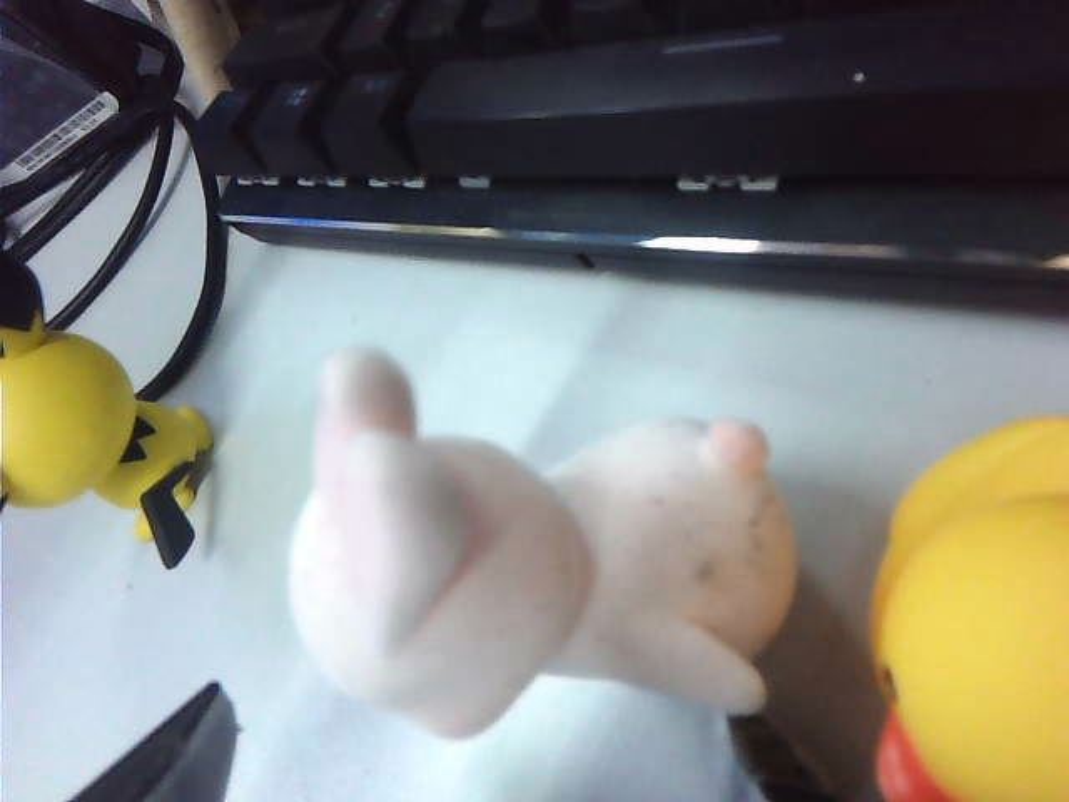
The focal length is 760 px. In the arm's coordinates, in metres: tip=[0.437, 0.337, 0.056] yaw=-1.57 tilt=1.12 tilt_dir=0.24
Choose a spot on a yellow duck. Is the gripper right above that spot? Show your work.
Yellow duck: at (977, 620)
Going straight down, the gripper lands at: (473, 694)
Error right in the picture ≈ 0.056 m
Error up in the picture ≈ 0.001 m
Picture right, in the arm's axes = (cos(yaw), sin(yaw)) = (cos(-1.57), sin(-1.57)) = (0.001, -1.000)
Picture up, in the arm's axes = (-sin(yaw), cos(yaw)) = (1.000, 0.001)
Move = error right × picture right + error up × picture up = 0.056 × (0.001, -1.000) + 0.001 × (1.000, 0.001) = (0.001, -0.056) m
Goal = tip + move = (0.437, 0.337) + (0.001, -0.056) = (0.438, 0.281) m
Distance to move = √(0.001² + (-0.056)²) = 0.056 m
Lined up (within 0.02 m)? 0.056 ≥ 0.02, so no
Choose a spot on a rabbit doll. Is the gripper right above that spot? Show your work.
Rabbit doll: at (520, 570)
Going straight down, the gripper lands at: (473, 694)
Error right in the picture ≈ 0.015 m
Error up in the picture ≈ 0.009 m
Picture right, in the arm's axes = (cos(yaw), sin(yaw)) = (cos(-1.57), sin(-1.57)) = (0.001, -1.000)
Picture up, in the arm's axes = (-sin(yaw), cos(yaw)) = (1.000, 0.001)
Move = error right × picture right + error up × picture up = 0.015 × (0.001, -1.000) + 0.009 × (1.000, 0.001) = (0.009, -0.015) m
Goal = tip + move = (0.437, 0.337) + (0.009, -0.015) = (0.446, 0.322) m
Distance to move = √(0.009² + (-0.015)²) = 0.017 m
Lined up (within 0.02 m)? 0.017 < 0.02, so yes
